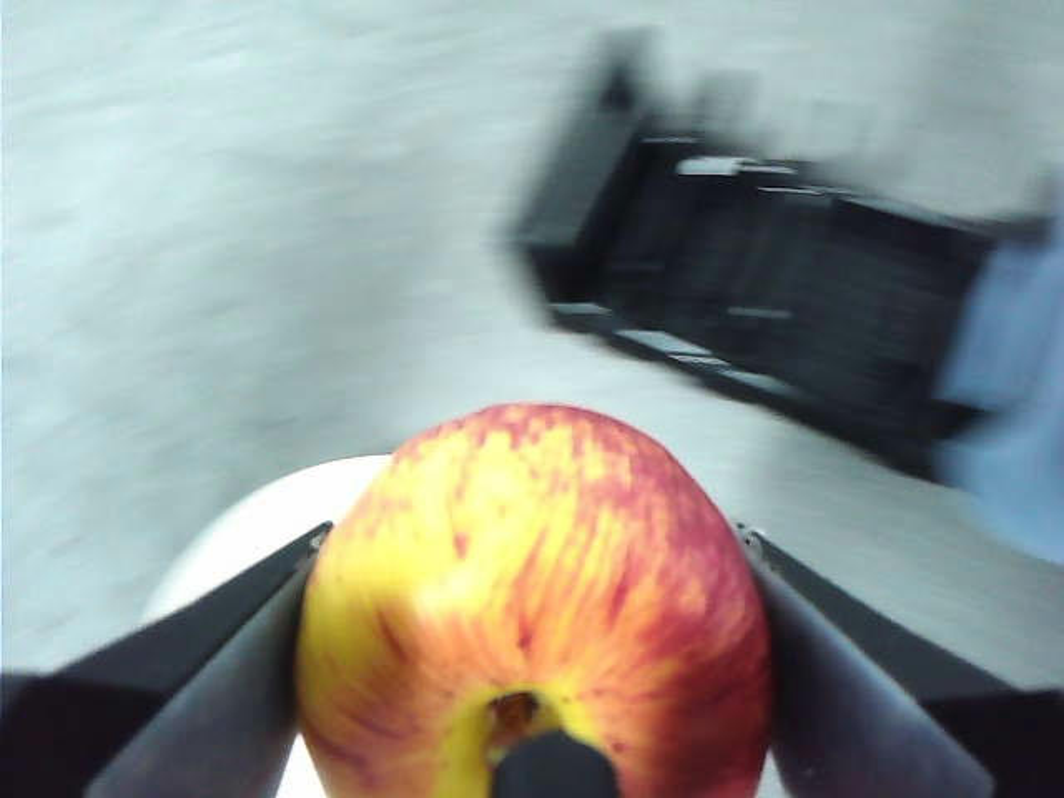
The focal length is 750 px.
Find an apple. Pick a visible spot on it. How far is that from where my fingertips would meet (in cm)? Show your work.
Where the fingertips would meet: at (544, 541), depth ≈ 13.4 cm
Apple: at (534, 577), depth ≈ 9.1 cm
Ahead = object depth − fingertip depth = 9.1 − 13.4 = -4.3 cm
Right of the fingertips ≈ -0.1 cm
Down from the fingertips ≈ -0.4 cm
Distance = √(ahead² + right² + down²) = √((-4.3)² + (-0.1)² + (-0.4)²) = 4.3 cm
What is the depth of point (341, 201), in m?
0.413
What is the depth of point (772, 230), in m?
0.349
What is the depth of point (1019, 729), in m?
0.071
